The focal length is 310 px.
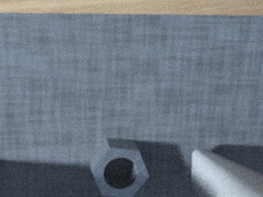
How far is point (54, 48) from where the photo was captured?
11.3 cm

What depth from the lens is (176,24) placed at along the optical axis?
120 mm

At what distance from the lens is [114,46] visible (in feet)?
0.384

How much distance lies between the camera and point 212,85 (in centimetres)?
12.8

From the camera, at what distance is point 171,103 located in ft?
0.415

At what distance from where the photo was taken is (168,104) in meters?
0.126

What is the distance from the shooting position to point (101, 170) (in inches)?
4.57

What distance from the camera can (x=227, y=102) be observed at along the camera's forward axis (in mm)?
131

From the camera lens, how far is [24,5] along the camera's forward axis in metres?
0.108

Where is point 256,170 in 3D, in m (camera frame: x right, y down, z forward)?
(0.052, 0.030, 0.140)

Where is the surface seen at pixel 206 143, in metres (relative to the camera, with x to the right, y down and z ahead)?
(0.030, 0.018, 0.133)
